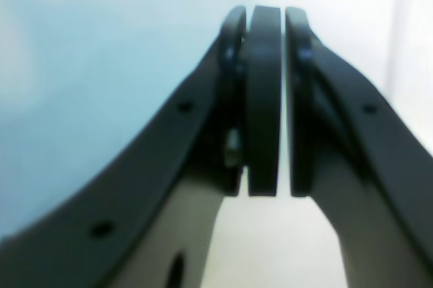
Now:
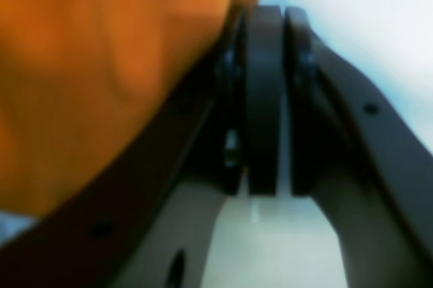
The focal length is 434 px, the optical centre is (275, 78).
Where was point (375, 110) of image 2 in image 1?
on the gripper
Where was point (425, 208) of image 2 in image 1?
on the gripper
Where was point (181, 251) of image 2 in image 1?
on the gripper
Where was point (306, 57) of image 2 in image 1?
on the gripper
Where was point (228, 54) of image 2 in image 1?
on the gripper
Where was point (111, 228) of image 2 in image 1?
on the gripper
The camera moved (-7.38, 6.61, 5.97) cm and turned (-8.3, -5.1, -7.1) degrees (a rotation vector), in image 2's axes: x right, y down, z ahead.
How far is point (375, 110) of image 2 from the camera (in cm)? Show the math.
In image 1: it moves with the camera, so can't triangulate
Depth ≈ 8.2 cm
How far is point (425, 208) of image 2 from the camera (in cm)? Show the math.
In image 1: it moves with the camera, so can't triangulate
Depth ≈ 6.0 cm
